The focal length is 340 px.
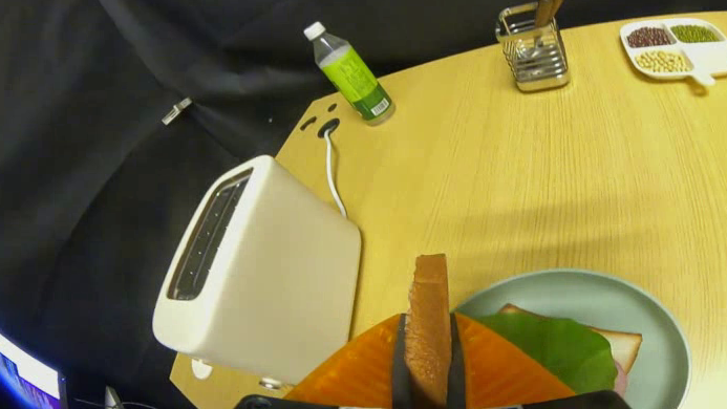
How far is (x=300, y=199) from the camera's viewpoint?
0.307m

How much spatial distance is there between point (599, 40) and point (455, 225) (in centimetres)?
39.9

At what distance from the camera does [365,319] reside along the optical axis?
0.328 metres

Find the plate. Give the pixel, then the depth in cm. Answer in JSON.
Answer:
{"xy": [655, 334], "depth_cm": 15.0}

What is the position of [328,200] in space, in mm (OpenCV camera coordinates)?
(-51, -6, 501)

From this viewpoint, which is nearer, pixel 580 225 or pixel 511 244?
pixel 580 225

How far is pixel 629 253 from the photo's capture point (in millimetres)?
208

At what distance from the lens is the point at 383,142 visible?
52.0cm

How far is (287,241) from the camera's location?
0.282 m

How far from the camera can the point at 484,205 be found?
330 mm

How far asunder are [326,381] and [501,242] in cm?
24.1

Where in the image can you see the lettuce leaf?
(560, 343)

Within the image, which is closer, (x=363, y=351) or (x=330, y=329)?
(x=363, y=351)

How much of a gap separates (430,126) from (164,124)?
76.5 cm

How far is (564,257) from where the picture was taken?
245 mm

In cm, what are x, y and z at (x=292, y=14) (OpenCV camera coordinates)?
(-17.5, -45.4, 62.1)

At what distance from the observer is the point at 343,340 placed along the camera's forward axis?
0.971 ft

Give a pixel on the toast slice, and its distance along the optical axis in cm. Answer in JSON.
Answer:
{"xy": [431, 313], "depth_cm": 12.9}

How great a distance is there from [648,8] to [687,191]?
460mm

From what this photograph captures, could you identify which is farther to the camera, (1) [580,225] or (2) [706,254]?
(1) [580,225]
